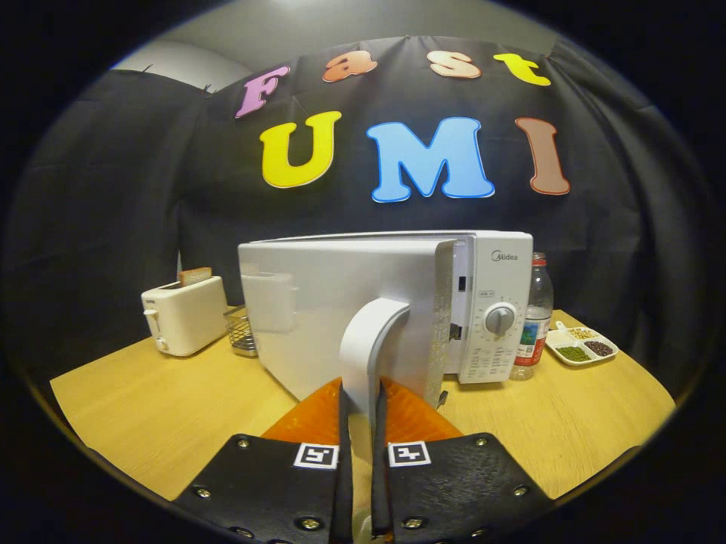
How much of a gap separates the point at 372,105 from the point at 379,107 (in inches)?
1.07

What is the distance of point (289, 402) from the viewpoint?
0.293 m

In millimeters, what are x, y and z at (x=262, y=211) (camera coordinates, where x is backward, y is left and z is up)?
(-745, 330, 229)

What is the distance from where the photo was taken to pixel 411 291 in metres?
0.117

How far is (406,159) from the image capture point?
0.608 m

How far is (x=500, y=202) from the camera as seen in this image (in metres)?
0.568

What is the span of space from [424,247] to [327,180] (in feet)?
2.146

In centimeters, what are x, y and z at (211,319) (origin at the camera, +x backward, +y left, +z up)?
(-49.1, 35.4, -12.5)

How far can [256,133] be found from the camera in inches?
28.25

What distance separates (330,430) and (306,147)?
817 millimetres

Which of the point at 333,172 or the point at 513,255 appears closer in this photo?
the point at 513,255

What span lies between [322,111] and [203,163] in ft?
1.777

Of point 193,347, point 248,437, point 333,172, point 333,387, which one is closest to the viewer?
point 248,437

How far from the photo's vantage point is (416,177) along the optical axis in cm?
61.1

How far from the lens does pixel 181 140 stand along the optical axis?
28.85 inches

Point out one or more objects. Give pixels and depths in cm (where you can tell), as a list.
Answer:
- water bottle (535, 317)
- small wire basket (240, 331)
- toaster (184, 313): 40.7 cm
- microwave (492, 302): 26.9 cm
- white curved handle (367, 340)
- table (174, 408): 23.6 cm

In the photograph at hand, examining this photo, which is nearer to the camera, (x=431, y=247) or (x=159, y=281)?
(x=431, y=247)

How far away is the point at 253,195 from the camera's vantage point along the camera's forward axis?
0.741 meters
